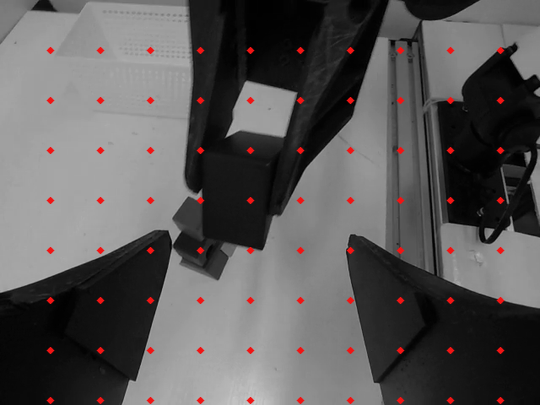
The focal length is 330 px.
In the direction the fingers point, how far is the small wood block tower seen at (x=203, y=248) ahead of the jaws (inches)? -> 3.9 in
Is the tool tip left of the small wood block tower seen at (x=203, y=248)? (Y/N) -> N
